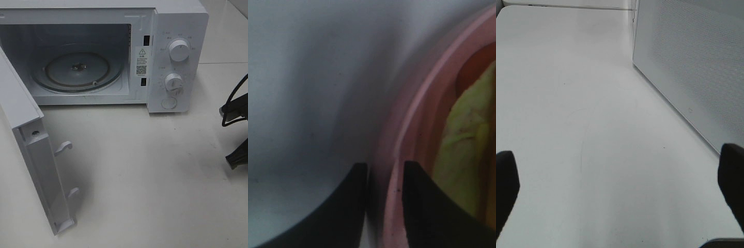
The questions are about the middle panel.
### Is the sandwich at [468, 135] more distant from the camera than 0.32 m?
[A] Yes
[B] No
[B]

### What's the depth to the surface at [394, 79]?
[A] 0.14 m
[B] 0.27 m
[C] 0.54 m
[A]

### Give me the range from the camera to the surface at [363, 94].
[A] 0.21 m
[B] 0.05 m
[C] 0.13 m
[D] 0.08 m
[C]

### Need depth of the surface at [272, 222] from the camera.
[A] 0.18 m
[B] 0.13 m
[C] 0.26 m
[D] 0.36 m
[B]

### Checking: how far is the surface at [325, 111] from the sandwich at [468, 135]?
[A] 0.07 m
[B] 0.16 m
[A]

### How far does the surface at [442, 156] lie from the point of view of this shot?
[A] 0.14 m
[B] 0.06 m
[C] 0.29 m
[A]

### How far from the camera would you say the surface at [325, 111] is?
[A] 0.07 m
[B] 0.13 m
[B]

